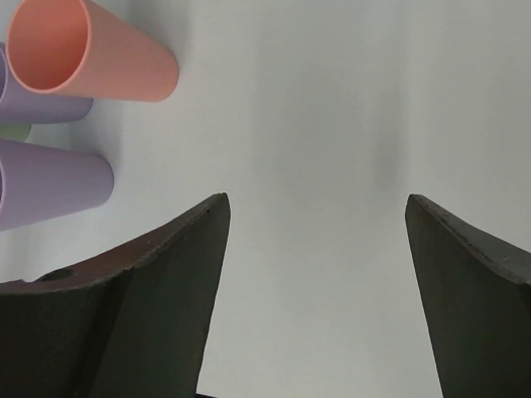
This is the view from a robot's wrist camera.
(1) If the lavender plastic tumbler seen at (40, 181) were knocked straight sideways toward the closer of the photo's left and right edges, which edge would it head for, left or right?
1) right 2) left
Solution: 2
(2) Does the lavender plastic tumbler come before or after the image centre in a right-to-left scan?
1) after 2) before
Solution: 1
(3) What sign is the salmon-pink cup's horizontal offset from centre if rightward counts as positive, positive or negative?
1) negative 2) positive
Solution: 1
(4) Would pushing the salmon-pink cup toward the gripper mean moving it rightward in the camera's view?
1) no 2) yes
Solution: 2
